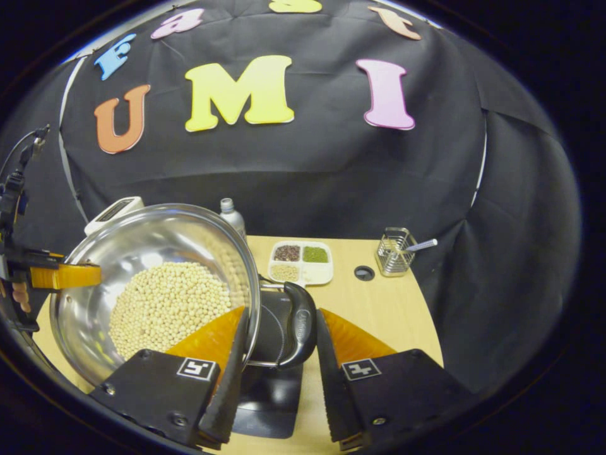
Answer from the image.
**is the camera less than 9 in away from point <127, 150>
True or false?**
False

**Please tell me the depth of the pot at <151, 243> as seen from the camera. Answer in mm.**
190 mm

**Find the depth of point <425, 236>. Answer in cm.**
73.7 cm

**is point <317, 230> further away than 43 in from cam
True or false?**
False

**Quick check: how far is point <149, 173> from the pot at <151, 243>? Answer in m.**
0.630 m

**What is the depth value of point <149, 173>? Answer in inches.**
23.4 in

